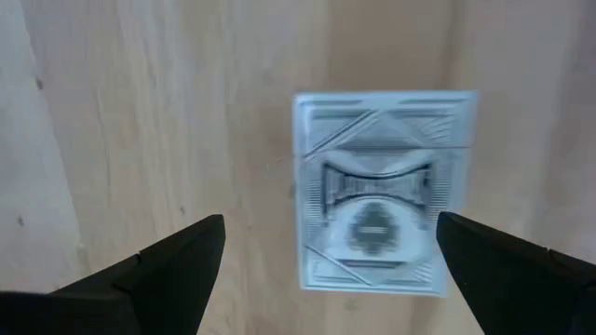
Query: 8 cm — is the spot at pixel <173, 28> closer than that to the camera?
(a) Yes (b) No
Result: (b)
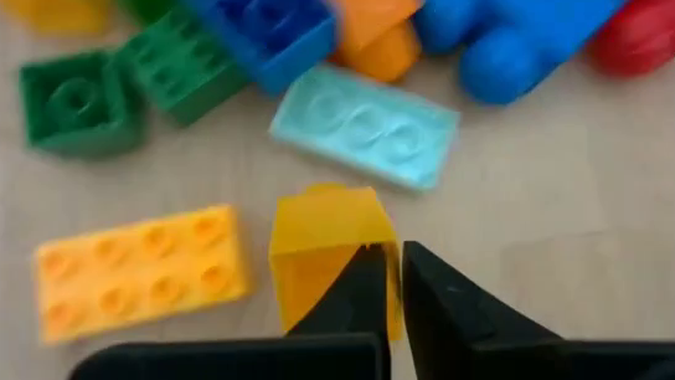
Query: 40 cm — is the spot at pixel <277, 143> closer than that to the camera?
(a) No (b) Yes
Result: (b)
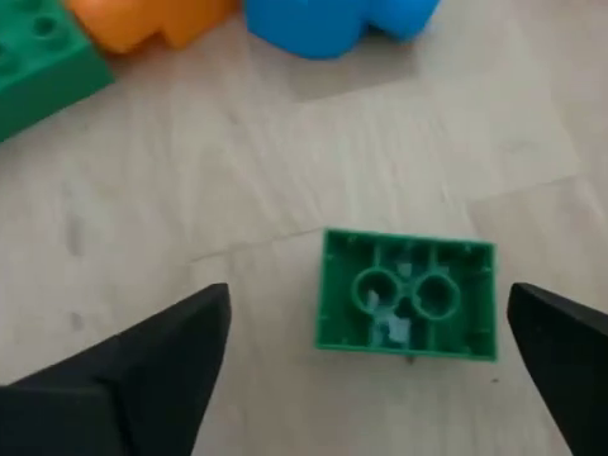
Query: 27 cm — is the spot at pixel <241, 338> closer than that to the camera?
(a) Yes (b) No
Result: (a)
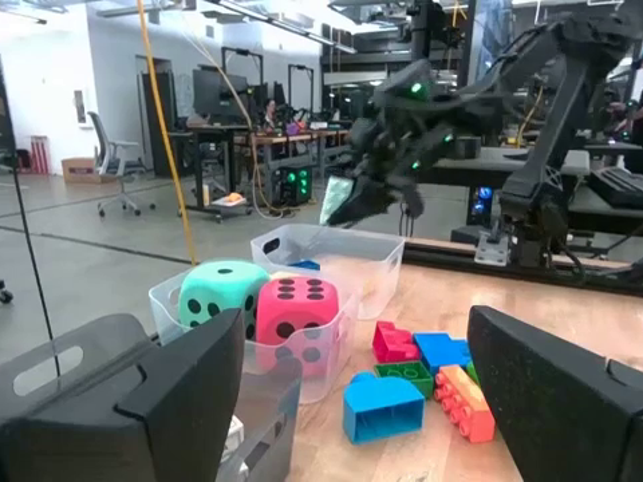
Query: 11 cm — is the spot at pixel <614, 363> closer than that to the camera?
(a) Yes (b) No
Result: (a)
